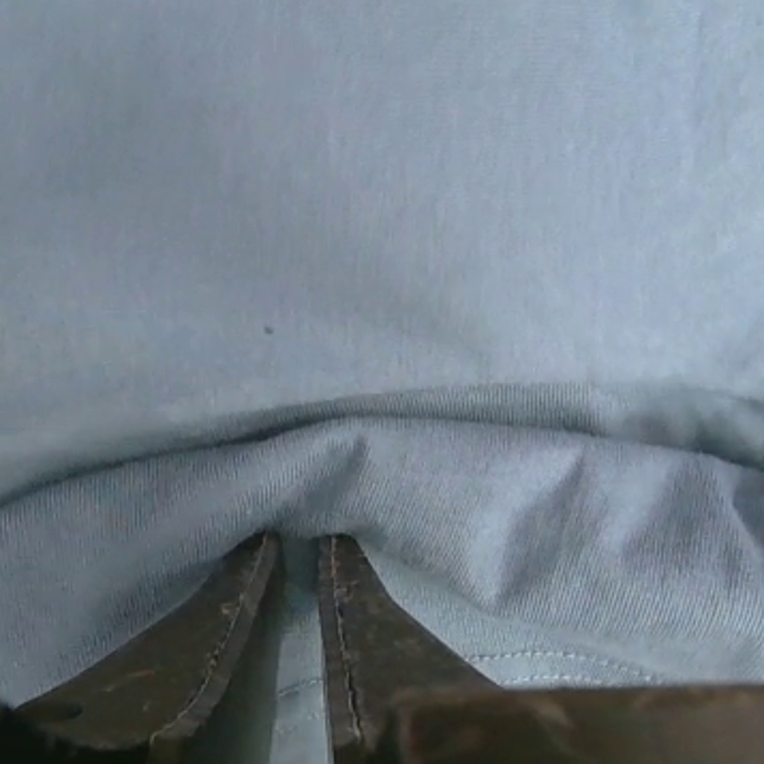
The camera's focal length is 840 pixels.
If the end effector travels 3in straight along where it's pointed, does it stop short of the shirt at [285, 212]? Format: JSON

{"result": false}

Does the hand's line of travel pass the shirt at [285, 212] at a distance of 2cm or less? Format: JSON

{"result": false}

